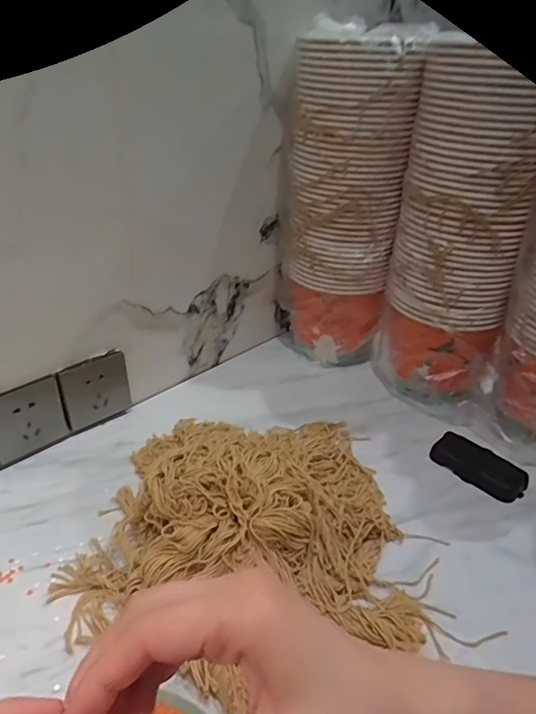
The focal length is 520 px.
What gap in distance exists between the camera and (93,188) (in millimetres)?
565

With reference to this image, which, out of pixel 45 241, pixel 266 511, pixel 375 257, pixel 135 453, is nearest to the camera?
pixel 266 511

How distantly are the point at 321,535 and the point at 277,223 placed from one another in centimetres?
47.2

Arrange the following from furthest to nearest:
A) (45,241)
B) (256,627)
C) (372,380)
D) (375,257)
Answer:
1. (372,380)
2. (375,257)
3. (45,241)
4. (256,627)

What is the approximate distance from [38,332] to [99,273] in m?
0.096

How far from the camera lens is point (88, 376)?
63.9 cm

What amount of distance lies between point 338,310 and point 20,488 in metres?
0.463

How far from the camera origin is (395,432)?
685 millimetres

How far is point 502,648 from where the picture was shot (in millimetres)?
441

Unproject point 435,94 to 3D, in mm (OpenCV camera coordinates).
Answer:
(193, -303, 603)

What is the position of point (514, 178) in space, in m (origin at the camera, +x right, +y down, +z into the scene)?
(0.270, -0.196, 0.573)

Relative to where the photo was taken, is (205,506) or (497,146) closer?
(205,506)

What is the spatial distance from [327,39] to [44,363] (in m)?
0.494

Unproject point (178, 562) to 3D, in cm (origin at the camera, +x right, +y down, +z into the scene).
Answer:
(-7.8, 17.8, 45.3)

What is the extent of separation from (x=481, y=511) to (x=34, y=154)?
592 mm

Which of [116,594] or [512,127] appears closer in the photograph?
[116,594]

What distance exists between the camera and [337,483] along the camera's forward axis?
55.2 cm

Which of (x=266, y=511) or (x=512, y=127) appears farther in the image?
(x=512, y=127)

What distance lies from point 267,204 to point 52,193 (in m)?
0.320

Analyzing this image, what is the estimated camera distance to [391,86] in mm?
615

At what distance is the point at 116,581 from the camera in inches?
18.87

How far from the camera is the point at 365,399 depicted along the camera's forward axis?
76.6cm

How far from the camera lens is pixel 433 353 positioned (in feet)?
2.248
